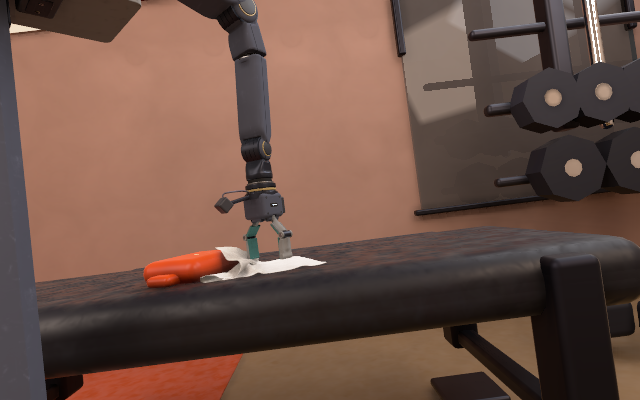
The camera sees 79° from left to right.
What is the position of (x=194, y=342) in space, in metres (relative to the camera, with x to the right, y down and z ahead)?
(-0.199, 0.226, 0.618)

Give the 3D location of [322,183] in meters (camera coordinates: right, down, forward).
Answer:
(0.013, -0.084, 1.990)

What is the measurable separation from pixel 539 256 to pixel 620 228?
1.802m

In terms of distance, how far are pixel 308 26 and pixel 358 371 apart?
1.648 meters

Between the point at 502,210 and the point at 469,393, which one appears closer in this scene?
the point at 469,393

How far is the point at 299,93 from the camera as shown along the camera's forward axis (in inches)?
78.84

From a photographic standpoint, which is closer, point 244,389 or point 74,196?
point 244,389

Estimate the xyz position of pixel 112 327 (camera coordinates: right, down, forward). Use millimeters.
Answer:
(-329, 202, 618)

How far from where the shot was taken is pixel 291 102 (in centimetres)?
200.1

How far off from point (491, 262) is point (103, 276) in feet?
3.196

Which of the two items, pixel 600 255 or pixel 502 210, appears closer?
pixel 600 255

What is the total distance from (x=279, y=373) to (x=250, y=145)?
1087 millimetres

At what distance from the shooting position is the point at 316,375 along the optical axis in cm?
147.4

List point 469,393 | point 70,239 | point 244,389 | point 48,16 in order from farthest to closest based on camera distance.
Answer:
point 70,239 > point 244,389 > point 469,393 > point 48,16

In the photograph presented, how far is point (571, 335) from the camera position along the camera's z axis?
59.5cm

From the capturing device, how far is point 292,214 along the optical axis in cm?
198.2

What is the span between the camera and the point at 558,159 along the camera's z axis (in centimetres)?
150.5

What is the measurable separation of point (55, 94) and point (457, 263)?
7.096 feet

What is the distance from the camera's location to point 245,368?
5.355 feet

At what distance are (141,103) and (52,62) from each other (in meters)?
0.500

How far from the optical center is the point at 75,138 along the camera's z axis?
1979mm

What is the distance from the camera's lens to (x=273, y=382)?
1.459 meters

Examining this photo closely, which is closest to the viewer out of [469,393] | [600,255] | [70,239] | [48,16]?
[48,16]
